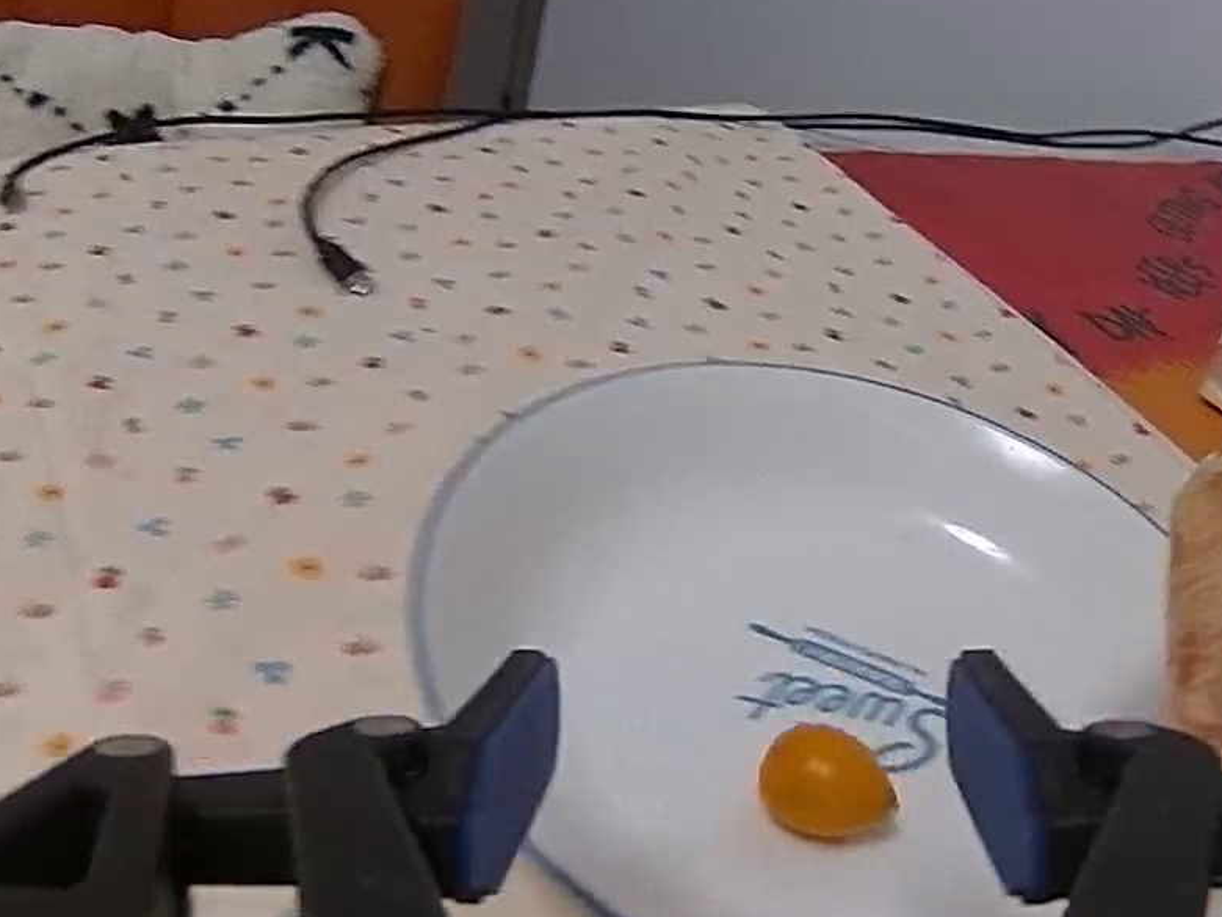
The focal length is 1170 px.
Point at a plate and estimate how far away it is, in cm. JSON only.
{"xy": [738, 552], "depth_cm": 31.3}
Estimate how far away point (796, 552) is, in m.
0.320
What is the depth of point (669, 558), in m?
0.304
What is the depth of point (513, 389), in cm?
36.6
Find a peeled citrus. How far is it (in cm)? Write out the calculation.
Location: (826, 786)
Edge pixels: (788, 730), (853, 834)
Apparent span = √((853 - 788)² + (834 - 730)²) = 123 px
Real span ≈ 2.7 cm
Depth = focal length × real span / apparent span = 1170 × 2.7 / 123 = 25.7 cm
